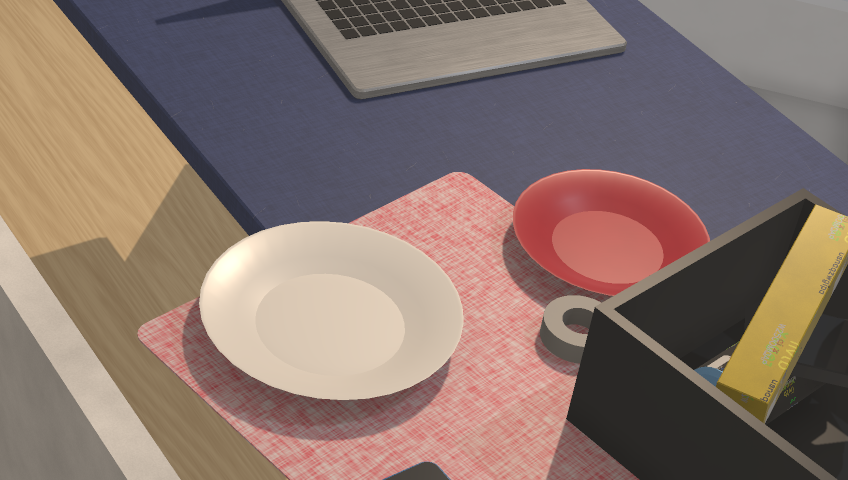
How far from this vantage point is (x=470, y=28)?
1693mm

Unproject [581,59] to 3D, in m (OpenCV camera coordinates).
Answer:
(0.165, -0.189, 1.692)

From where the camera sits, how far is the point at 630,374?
1.203 metres

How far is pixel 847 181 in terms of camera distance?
1584 mm

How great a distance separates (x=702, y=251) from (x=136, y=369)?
1.303m

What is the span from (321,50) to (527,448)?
55.5 centimetres

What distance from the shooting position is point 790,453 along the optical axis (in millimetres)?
1112

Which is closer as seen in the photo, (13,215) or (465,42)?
(465,42)

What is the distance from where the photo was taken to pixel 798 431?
1298 mm

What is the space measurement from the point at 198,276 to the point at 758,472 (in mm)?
1549

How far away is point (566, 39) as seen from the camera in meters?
1.700

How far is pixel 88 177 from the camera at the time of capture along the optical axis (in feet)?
8.933

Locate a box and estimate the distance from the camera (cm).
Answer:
(787, 314), 120.8 cm

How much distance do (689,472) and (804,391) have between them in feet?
0.482

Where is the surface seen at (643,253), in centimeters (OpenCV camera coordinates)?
(19.6, 1.2, 144.8)

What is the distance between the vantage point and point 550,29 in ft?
5.614

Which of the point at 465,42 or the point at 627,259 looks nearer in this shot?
the point at 627,259
